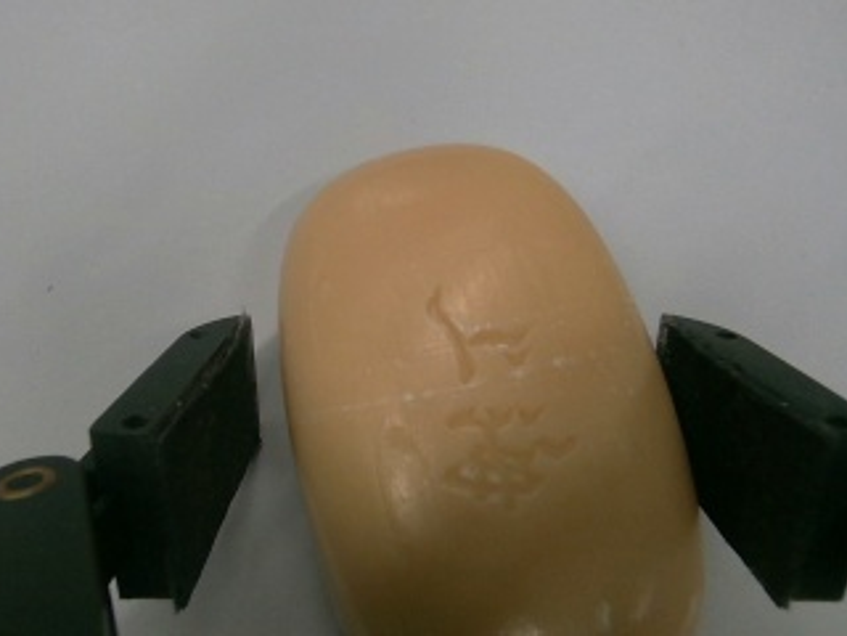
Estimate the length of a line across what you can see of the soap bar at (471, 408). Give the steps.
Physical size ≈ 4.8 cm
Opposite edges: (294, 450), (658, 366)
Size in the image = √((658 − 294)² + (450 − 366)²) = 374 px
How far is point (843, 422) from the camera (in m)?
0.061
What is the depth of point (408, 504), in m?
0.066
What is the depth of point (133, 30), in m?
0.129
